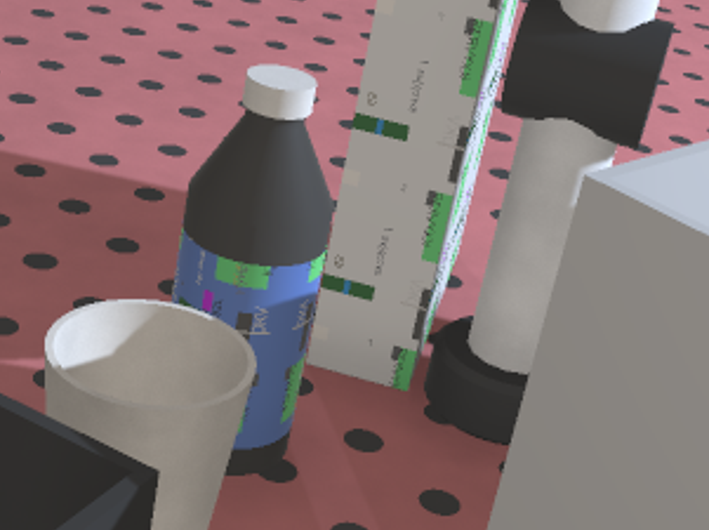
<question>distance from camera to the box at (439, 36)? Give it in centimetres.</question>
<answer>66.9</answer>
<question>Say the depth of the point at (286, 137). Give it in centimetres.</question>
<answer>60.2</answer>
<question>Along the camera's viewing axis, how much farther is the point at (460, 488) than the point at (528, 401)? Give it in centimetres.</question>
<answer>18.4</answer>
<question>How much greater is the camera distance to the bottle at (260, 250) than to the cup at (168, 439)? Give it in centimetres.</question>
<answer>10.6</answer>
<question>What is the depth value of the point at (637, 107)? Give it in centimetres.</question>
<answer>64.1</answer>
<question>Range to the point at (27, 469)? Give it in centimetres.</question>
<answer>46.5</answer>
